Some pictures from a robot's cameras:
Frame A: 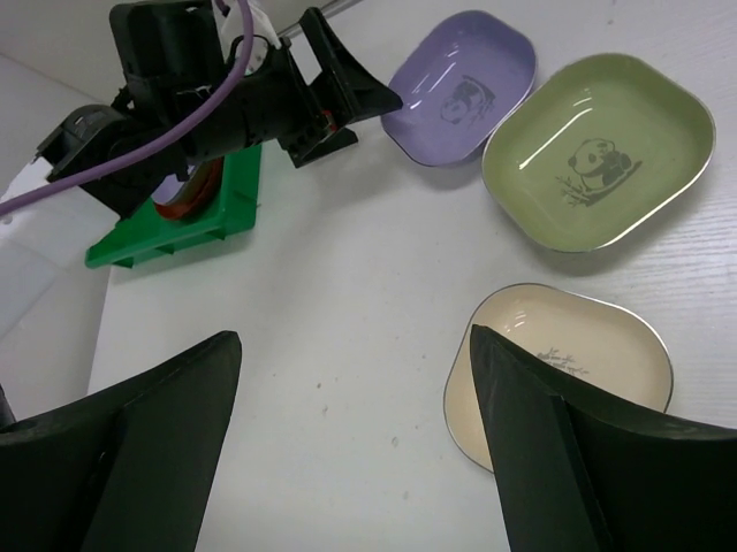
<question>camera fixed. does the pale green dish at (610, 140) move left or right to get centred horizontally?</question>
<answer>Left.</answer>
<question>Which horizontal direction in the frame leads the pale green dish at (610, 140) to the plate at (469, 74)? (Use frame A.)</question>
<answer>Left.</answer>
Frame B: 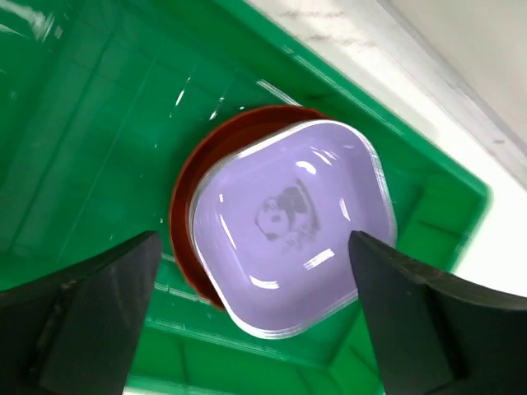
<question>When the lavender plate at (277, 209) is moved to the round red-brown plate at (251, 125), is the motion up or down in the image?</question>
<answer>Up.</answer>
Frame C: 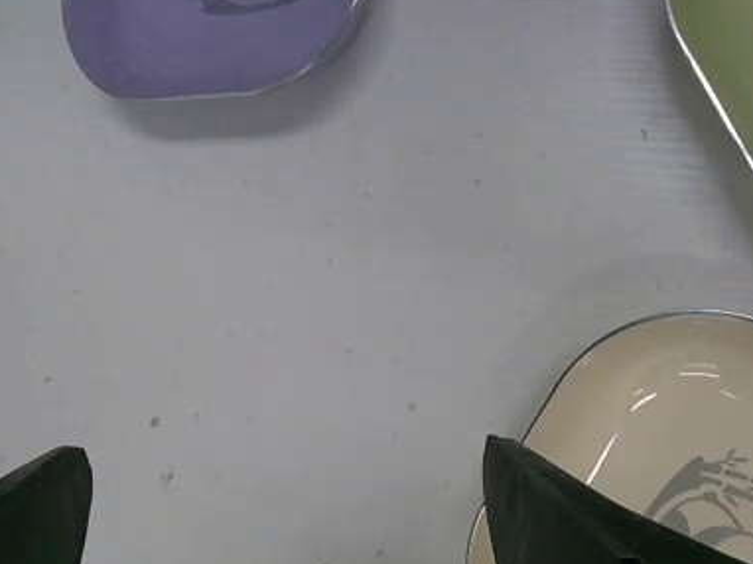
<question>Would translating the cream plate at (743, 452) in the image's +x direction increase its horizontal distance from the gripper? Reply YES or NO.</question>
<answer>YES.</answer>
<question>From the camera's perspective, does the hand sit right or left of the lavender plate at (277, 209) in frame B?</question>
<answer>Left.</answer>
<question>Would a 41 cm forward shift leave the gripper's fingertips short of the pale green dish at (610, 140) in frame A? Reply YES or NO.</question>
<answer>NO.</answer>
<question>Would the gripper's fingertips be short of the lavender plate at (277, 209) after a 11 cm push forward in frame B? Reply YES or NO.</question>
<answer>NO.</answer>
